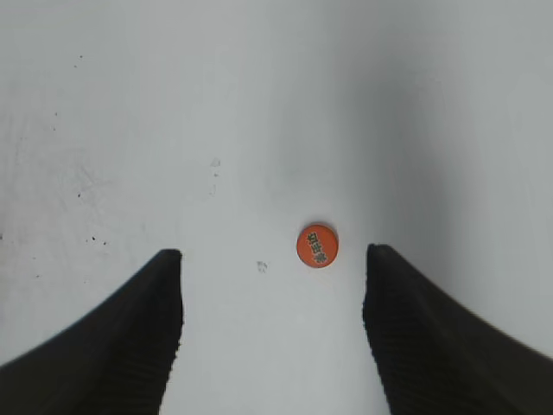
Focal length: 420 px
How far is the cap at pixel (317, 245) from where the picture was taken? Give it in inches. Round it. 11 inches.
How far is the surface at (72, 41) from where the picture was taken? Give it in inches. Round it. 13 inches.
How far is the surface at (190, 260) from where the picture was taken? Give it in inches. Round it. 12 inches.
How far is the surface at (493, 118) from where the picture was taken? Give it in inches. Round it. 11 inches.
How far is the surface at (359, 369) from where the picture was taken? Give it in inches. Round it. 12 inches.
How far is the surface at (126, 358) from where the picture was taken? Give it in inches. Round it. 3 inches.
